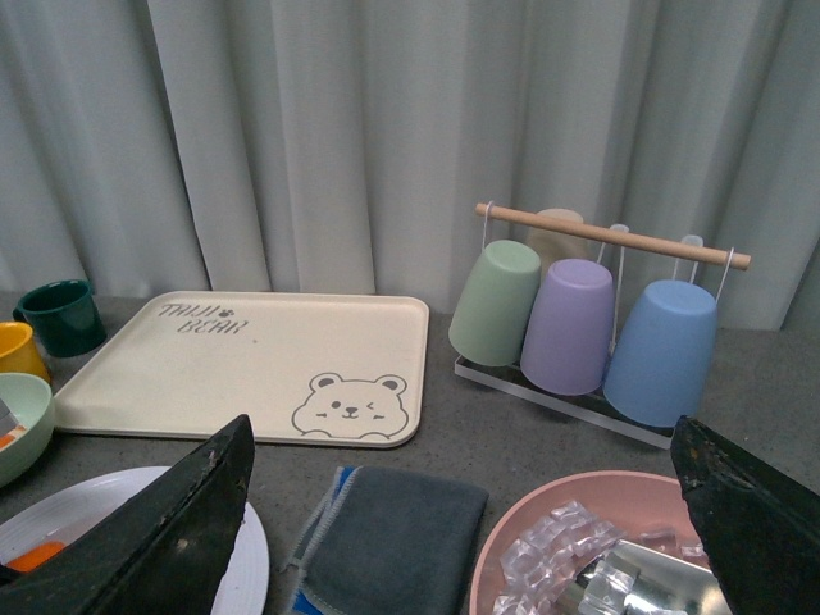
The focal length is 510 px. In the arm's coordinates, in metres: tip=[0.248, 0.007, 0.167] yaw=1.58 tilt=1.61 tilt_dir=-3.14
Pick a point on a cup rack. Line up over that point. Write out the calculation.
Cup rack: pixel (591, 406)
Where the gripper would land: below the picture
Gap right in the picture ≈ 0.161 m
Gap up in the picture ≈ 0.320 m
Picture right, in the arm's axes = (cos(yaw), sin(yaw)) = (cos(1.58), sin(1.58)) = (-0.009, 1.000)
Picture up, in the arm's axes = (-sin(yaw), cos(yaw)) = (-1.000, -0.009)
Move = gap right × picture right + gap up × picture up = 0.161 × (-0.009, 1.000) + 0.320 × (-1.000, -0.009) = (-0.321, 0.158) m
Goal = tip + move = (0.248, 0.007) + (-0.321, 0.158) = (-0.073, 0.165) m
Distance to move = √((-0.321)² + 0.158²) = 0.358 m
Already lined up (within 0.02 m)? 0.358 ≥ 0.02, so no
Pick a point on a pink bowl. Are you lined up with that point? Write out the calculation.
Pink bowl: pixel (636, 500)
Where the gripper would land: below the picture
Gap right in the picture ≈ 0.130 m
Gap up in the picture ≈ 0.154 m
Picture right, in the arm's axes = (cos(yaw), sin(yaw)) = (cos(1.58), sin(1.58)) = (-0.009, 1.000)
Picture up, in the arm's axes = (-sin(yaw), cos(yaw)) = (-1.000, -0.009)
Move = gap right × picture right + gap up × picture up = 0.130 × (-0.009, 1.000) + 0.154 × (-1.000, -0.009) = (-0.155, 0.129) m
Goal = tip + move = (0.248, 0.007) + (-0.155, 0.129) = (0.093, 0.136) m
Distance to move = √((-0.155)² + 0.129²) = 0.202 m
Lined up (within 0.02 m)? 0.202 ≥ 0.02, so no
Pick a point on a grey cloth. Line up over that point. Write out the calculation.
Grey cloth: pixel (386, 547)
Where the gripper would land: below the picture
Gap right in the picture ≈ -0.033 m
Gap up in the picture ≈ 0.168 m
Picture right, in the arm's axes = (cos(yaw), sin(yaw)) = (cos(1.58), sin(1.58)) = (-0.009, 1.000)
Picture up, in the arm's axes = (-sin(yaw), cos(yaw)) = (-1.000, -0.009)
Move = gap right × picture right + gap up × picture up = -0.033 × (-0.009, 1.000) + 0.168 × (-1.000, -0.009) = (-0.168, -0.035) m
Goal = tip + move = (0.248, 0.007) + (-0.168, -0.035) = (0.080, -0.028) m
Distance to move = √((-0.168)² + (-0.035)²) = 0.172 m
Already lined up (within 0.02 m)? 0.172 ≥ 0.02, so no
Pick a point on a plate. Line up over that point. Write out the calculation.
Plate: pixel (74, 509)
Where the gripper would land: below the picture
Gap right in the picture ≈ -0.272 m
Gap up in the picture ≈ 0.195 m
Picture right, in the arm's axes = (cos(yaw), sin(yaw)) = (cos(1.58), sin(1.58)) = (-0.009, 1.000)
Picture up, in the arm's axes = (-sin(yaw), cos(yaw)) = (-1.000, -0.009)
Move = gap right × picture right + gap up × picture up = -0.272 × (-0.009, 1.000) + 0.195 × (-1.000, -0.009) = (-0.193, -0.274) m
Goal = tip + move = (0.248, 0.007) + (-0.193, -0.274) = (0.055, -0.267) m
Distance to move = √((-0.193)² + (-0.274)²) = 0.335 m
Already lined up (within 0.02 m)? 0.335 ≥ 0.02, so no
